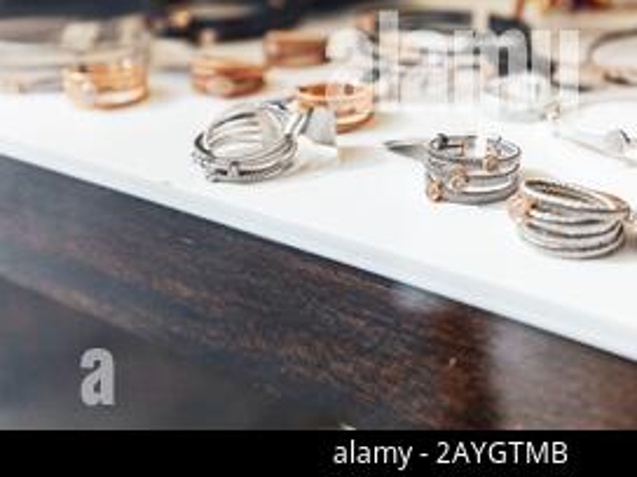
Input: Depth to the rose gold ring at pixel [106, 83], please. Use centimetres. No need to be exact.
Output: 37
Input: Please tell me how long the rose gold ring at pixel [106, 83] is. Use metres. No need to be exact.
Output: 0.02
